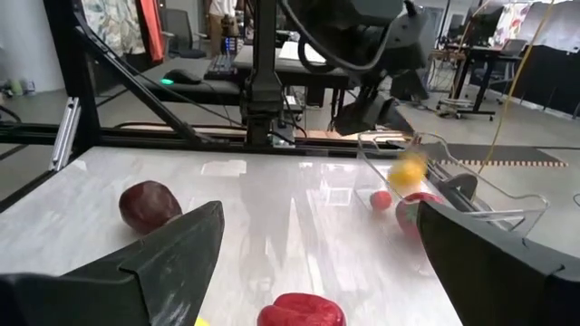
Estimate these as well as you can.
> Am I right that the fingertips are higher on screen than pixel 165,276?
Yes.
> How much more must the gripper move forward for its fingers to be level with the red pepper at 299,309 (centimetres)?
10.2 centimetres forward.
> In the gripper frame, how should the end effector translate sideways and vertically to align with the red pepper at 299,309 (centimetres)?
0.4 centimetres left, 15.5 centimetres down.
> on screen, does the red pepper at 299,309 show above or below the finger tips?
Below.
